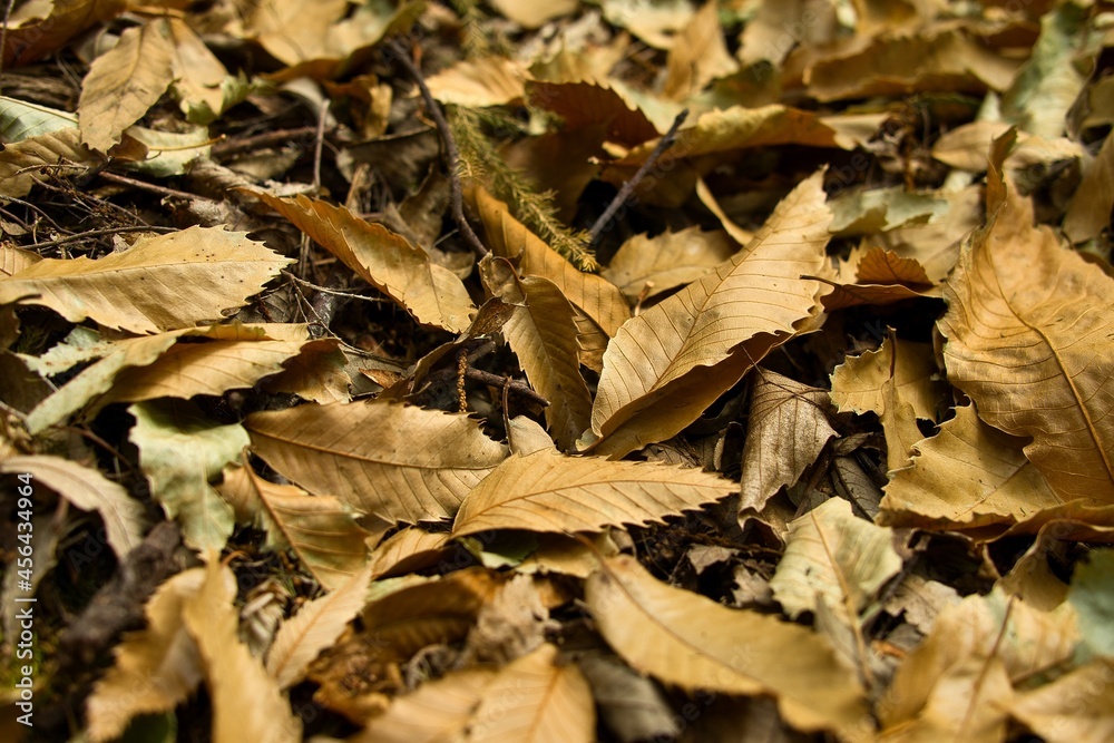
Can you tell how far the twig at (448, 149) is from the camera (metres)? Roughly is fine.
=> ~0.49 metres
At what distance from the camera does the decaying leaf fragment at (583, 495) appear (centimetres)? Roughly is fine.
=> ~39 centimetres
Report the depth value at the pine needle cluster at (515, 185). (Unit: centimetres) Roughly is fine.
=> ~51 centimetres
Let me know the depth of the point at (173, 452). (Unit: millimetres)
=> ~380 millimetres
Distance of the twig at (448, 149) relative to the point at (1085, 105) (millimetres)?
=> ~341 millimetres
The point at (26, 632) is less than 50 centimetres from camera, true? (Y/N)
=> Y
